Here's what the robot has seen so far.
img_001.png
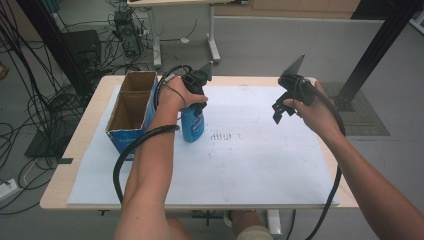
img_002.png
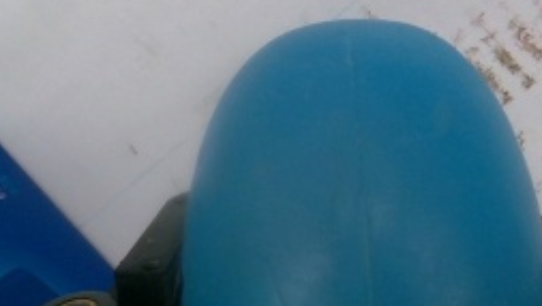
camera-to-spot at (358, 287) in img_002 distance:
64 mm.
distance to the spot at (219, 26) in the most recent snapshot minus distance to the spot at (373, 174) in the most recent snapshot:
130 mm.
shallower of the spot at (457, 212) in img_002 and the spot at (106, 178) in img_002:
The spot at (457, 212) in img_002.
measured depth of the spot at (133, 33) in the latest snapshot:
206 mm.
